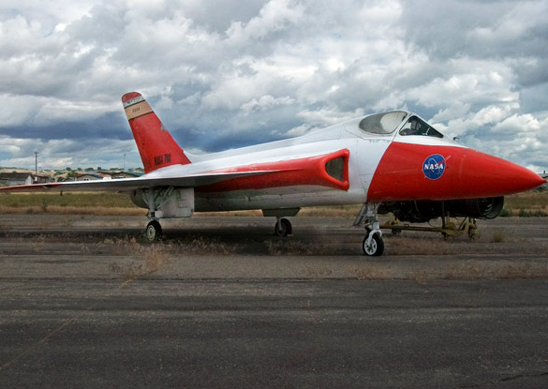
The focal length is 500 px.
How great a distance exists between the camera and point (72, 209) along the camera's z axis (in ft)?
105

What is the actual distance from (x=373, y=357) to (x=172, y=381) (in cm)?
161

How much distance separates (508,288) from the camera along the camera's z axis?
6.99m

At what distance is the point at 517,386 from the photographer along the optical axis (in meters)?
3.50

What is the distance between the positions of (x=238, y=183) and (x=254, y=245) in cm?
173

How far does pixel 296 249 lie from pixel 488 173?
4.72 meters

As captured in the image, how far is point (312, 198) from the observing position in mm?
12030

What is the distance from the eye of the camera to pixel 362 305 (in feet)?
19.4

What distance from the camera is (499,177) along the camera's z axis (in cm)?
939

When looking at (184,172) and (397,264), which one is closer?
(397,264)

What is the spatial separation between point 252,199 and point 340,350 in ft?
30.6

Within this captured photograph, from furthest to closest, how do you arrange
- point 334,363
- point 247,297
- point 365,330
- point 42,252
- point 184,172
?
1. point 184,172
2. point 42,252
3. point 247,297
4. point 365,330
5. point 334,363

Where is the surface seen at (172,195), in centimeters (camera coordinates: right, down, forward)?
(-295, 3, 1463)

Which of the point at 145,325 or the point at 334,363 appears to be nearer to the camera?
the point at 334,363

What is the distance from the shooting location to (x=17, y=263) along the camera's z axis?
9144 mm

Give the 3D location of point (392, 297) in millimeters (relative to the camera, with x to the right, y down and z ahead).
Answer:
(1506, 1304, 6348)

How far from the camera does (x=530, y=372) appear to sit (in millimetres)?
3759

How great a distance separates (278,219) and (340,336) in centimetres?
1154

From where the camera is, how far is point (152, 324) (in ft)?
16.5

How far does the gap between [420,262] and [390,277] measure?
2.14 m

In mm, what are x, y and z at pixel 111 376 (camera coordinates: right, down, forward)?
(-1184, 1320, 3659)

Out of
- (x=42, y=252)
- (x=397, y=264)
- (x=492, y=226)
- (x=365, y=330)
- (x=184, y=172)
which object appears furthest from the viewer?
(x=492, y=226)
